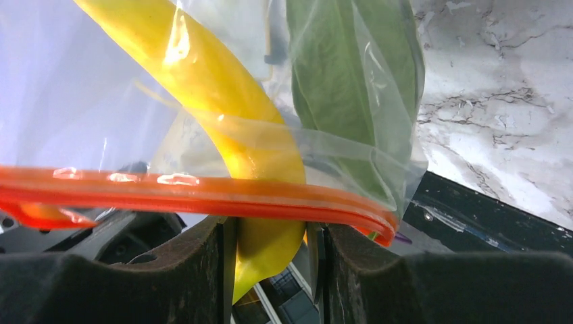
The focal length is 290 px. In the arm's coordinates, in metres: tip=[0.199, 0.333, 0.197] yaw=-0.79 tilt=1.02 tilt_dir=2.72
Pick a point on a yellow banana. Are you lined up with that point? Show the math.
Yellow banana: pixel (203, 75)
Where the gripper would land, going straight down: (508, 49)
Gap right in the image: about -0.040 m
Gap up in the image: about 0.058 m (as if seen from straight overhead; perspective puts the point's pixel below the landing spot)
Image right, in the arm's axes = (cos(yaw), sin(yaw)) = (cos(-0.79), sin(-0.79)) = (0.704, -0.710)
Image up, in the arm's axes = (-sin(yaw), cos(yaw)) = (0.710, 0.704)
Move = gap right * image right + gap up * image up = -0.040 * (0.704, -0.710) + 0.058 * (0.710, 0.704) = (0.013, 0.069) m
Target = tip + move = (0.199, 0.333) + (0.013, 0.069) = (0.212, 0.402) m
Distance to move = sqrt(0.013^2 + 0.069^2) = 0.070 m
Lined up (within 0.02 m)? 0.070 >= 0.02, so no
